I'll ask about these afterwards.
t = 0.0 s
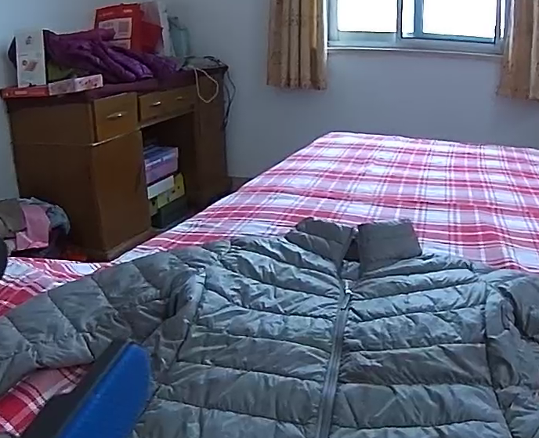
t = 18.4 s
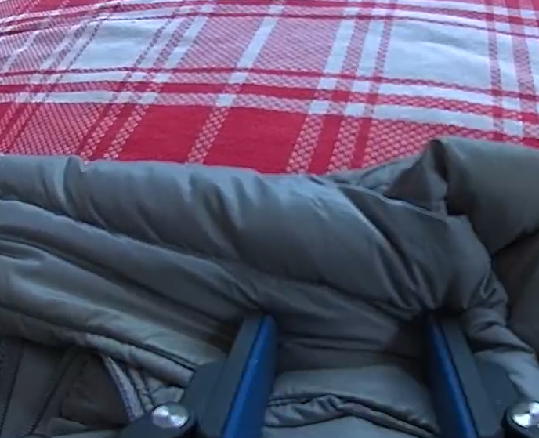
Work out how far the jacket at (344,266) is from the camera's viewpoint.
112 mm

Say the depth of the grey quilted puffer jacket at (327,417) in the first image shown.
412 mm

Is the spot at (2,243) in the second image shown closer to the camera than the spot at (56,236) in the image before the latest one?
Yes

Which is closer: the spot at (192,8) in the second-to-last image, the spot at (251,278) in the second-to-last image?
The spot at (251,278) in the second-to-last image

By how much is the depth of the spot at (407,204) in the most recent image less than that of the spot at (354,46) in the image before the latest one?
2280 mm

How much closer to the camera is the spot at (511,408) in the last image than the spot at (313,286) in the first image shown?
560 mm

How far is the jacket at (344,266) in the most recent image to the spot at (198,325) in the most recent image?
40 mm

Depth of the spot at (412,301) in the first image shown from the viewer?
563 mm

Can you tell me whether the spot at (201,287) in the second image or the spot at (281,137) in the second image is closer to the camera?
The spot at (201,287) in the second image

